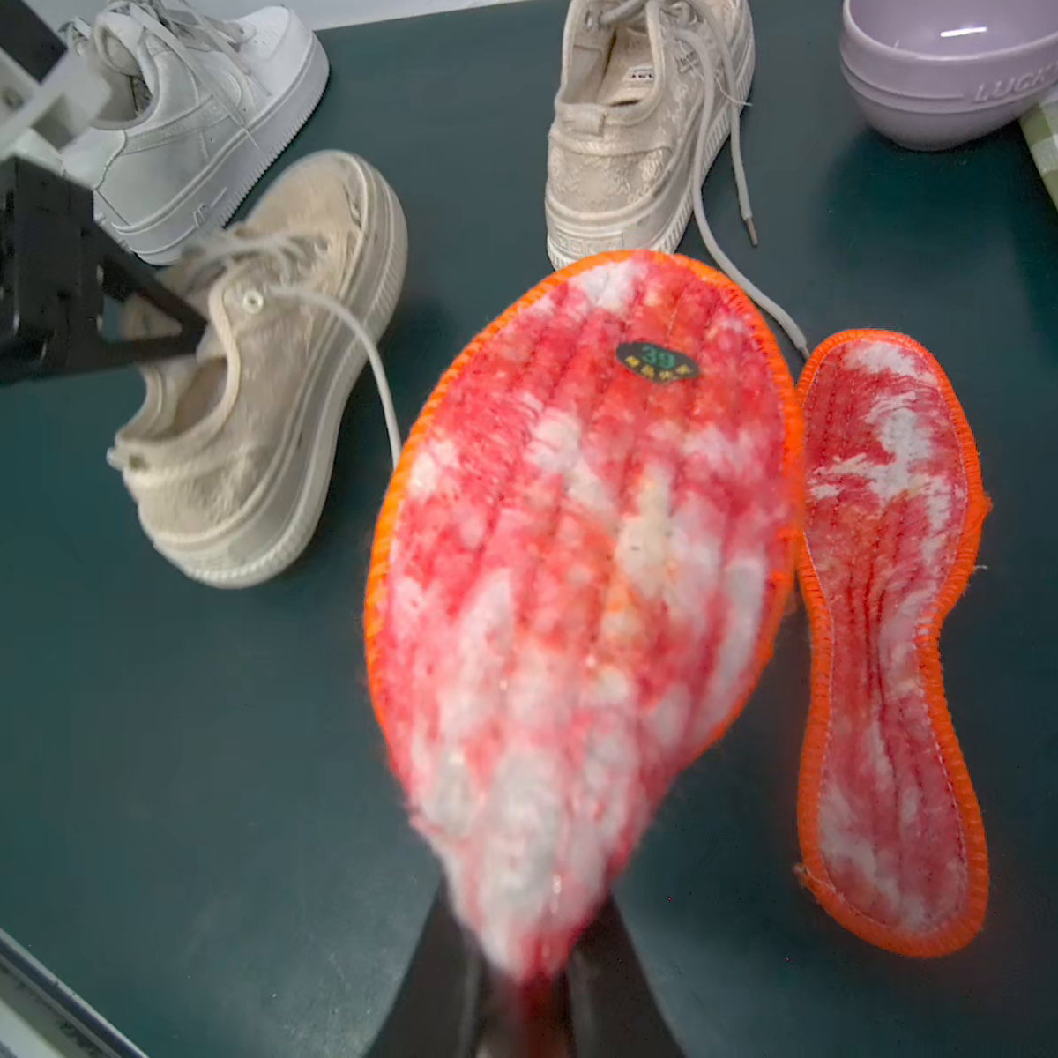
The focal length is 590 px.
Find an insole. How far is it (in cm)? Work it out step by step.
Pixel: (897, 501)
Edge pixels: (893, 333), (893, 950)
Size in pixels = 950 - 333 = 617 px
Physical size ≈ 24.2 cm
Distance = focal length * physical size / size in pixels = 590 * 24.2 / 617 = 23.1 cm
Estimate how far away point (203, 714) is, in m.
0.308
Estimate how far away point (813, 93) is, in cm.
38.9
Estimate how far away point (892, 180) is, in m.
0.338
